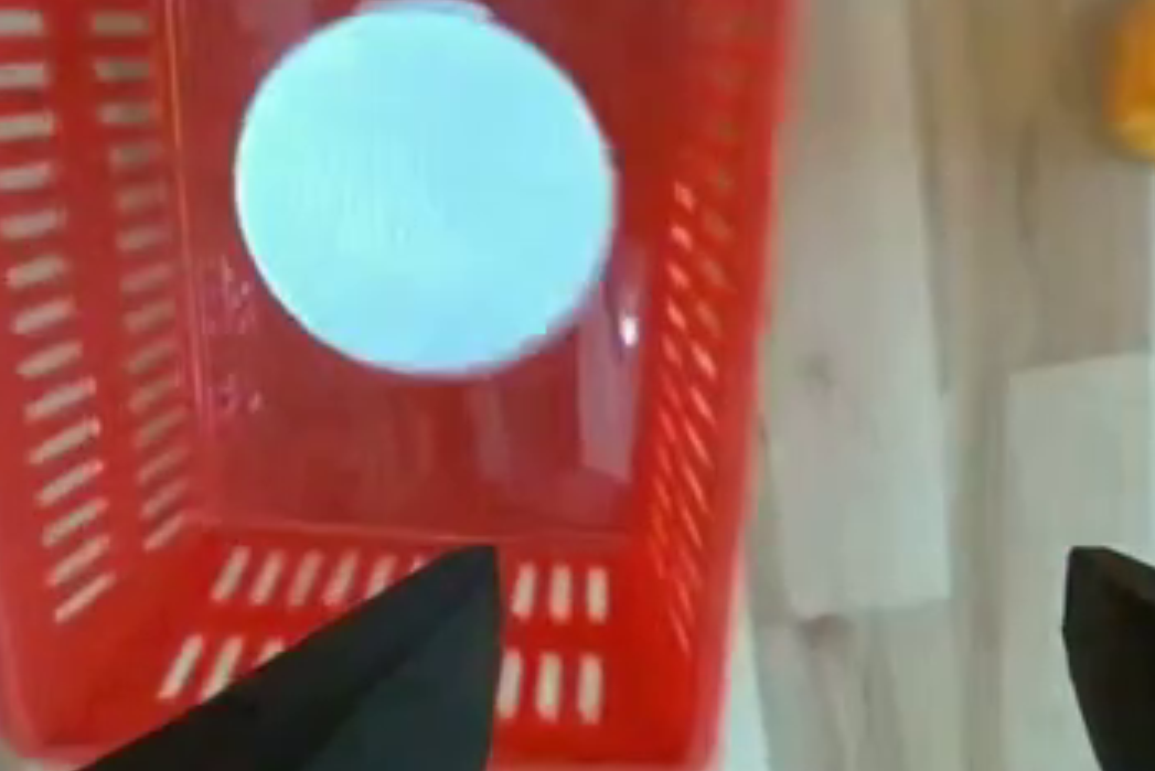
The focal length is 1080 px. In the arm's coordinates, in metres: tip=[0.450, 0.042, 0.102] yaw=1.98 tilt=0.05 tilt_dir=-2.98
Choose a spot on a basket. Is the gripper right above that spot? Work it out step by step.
Basket: at (210, 481)
Spot straight below the gripper: (749, 331)
Gap right in the image ≈ -0.105 m
Gap up in the image ≈ -0.029 m
Image right, in the arm's axes = (cos(yaw), sin(yaw)) = (cos(1.98), sin(1.98)) = (-0.398, 0.917)
Image up, in the arm's axes = (-sin(yaw), cos(yaw)) = (-0.917, -0.398)
Move = gap right × image right + gap up × image up = -0.105 × (-0.398, 0.917) + (-0.029) × (-0.917, -0.398) = (0.068, -0.085) m
Goal = tip + move = (0.450, 0.042) + (0.068, -0.085) = (0.518, -0.043) m
Length of the move = √(0.068² + (-0.085)²) = 0.109 m
Lined up (within 0.02 m)? 0.109 ≥ 0.02, so no
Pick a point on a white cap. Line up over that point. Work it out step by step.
White cap: at (425, 163)
Spot straight below the gripper: (749, 331)
Gap right in the image ≈ -0.042 m
Gap up in the image ≈ 0.038 m
Image right, in the arm's axes = (cos(yaw), sin(yaw)) = (cos(1.98), sin(1.98)) = (-0.398, 0.917)
Image up, in the arm's axes = (-sin(yaw), cos(yaw)) = (-0.917, -0.398)
Move = gap right × image right + gap up × image up = -0.042 × (-0.398, 0.917) + 0.038 × (-0.917, -0.398) = (-0.018, -0.054) m
Goal = tip + move = (0.450, 0.042) + (-0.018, -0.054) = (0.432, -0.012) m
Length of the move = √((-0.018)² + (-0.054)²) = 0.057 m
Lined up already (within 0.02 m)? 0.057 ≥ 0.02, so no
